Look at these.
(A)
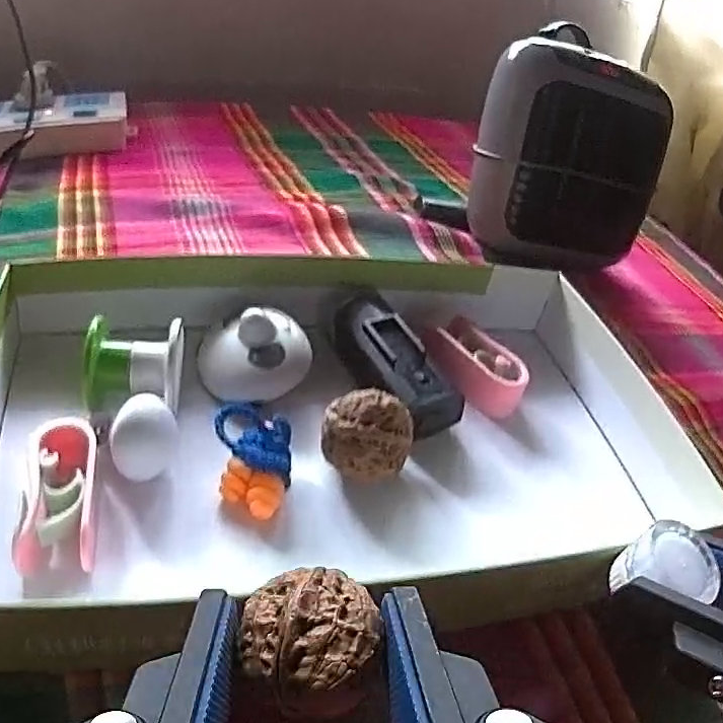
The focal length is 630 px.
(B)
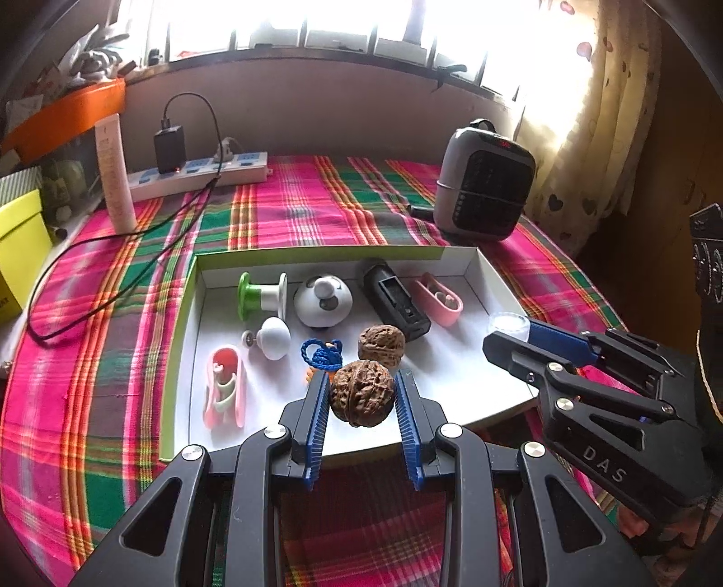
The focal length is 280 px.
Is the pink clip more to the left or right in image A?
right
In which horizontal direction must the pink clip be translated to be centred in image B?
right
